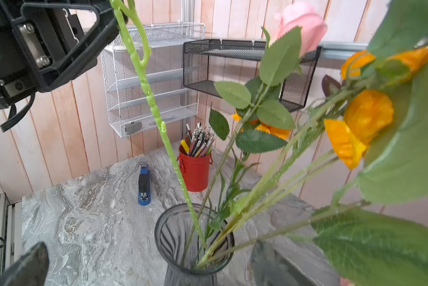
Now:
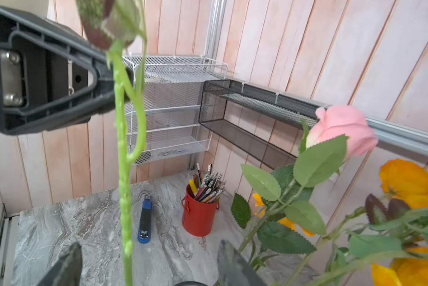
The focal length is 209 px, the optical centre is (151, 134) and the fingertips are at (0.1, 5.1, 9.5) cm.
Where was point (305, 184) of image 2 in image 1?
[270, 83]
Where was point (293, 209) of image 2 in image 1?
[264, 110]
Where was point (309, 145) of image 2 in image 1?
[270, 45]
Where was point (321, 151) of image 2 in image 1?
[280, 48]
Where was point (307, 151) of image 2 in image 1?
[268, 51]
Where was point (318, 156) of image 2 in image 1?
[278, 53]
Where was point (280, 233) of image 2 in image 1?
[256, 138]
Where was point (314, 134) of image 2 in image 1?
[274, 37]
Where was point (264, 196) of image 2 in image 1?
[238, 106]
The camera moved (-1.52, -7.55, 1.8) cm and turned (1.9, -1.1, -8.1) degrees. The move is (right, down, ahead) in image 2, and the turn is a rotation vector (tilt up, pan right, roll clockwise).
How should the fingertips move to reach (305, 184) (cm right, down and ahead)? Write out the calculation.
Match in image 1: (270, 83)
Lens distortion: small, but non-square pixels can throw off triangulation
Estimated depth ≈ 21.9 cm
Right of the camera ≈ 16.2 cm
Down from the camera ≈ 4.9 cm
From the fingertips = (right, down, depth) - fingertips = (16.2, 4.9, 21.9) - (0.1, 5.1, 9.5) = (16.1, -0.2, 12.4) cm
Between the fingers? no
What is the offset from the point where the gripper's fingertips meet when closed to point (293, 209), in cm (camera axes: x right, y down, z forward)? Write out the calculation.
Match in image 1: (264, 110)
Lens distortion: small, but non-square pixels can throw off triangulation
Estimated depth ≈ 23.1 cm
Right of the camera ≈ 15.8 cm
Down from the camera ≈ 7.8 cm
From the fingertips = (right, down, depth) - fingertips = (15.8, 7.8, 23.1) - (0.1, 5.1, 9.5) = (15.7, 2.7, 13.6) cm
Between the fingers? no
